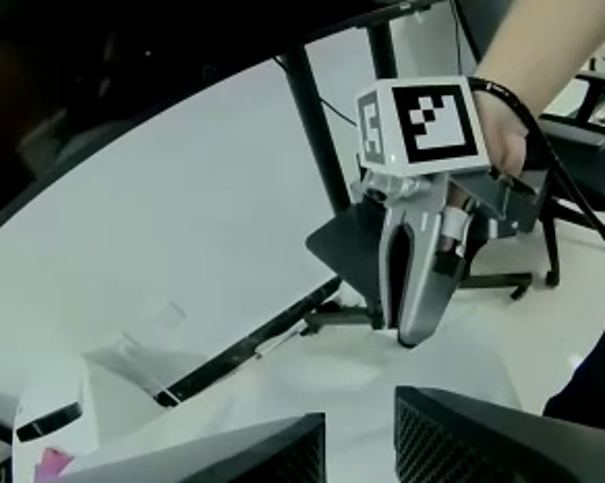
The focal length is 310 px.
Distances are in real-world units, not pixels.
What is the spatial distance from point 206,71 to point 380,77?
41.7 cm

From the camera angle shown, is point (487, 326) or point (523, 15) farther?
point (487, 326)

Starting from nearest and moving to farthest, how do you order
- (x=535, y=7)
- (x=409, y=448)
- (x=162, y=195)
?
1. (x=409, y=448)
2. (x=535, y=7)
3. (x=162, y=195)

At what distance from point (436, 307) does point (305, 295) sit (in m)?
1.013

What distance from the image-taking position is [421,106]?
0.585 feet

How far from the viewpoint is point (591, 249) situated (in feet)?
3.191

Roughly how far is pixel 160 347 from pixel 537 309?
133.3cm

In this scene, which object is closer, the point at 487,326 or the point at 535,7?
the point at 535,7

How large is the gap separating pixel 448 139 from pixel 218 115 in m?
0.706

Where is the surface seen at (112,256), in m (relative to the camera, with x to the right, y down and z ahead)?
(-0.513, 0.038, 0.807)

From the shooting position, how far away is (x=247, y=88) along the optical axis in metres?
0.758

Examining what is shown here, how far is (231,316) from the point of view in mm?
1090

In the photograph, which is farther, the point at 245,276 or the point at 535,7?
the point at 245,276

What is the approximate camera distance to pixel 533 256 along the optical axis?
3.492 feet

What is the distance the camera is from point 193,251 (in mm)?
911

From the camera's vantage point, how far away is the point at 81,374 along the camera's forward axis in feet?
2.480

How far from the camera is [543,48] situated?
18.2 centimetres

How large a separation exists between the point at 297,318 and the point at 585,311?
1.088 m

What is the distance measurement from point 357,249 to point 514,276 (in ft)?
2.405

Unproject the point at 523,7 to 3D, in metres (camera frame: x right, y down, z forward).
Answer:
(0.176, -0.200, 0.185)

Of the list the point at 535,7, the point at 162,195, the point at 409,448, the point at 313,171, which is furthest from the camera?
the point at 313,171

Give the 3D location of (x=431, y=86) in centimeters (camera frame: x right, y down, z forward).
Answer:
(8.1, -10.2, 17.9)

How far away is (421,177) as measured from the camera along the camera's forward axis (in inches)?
7.62
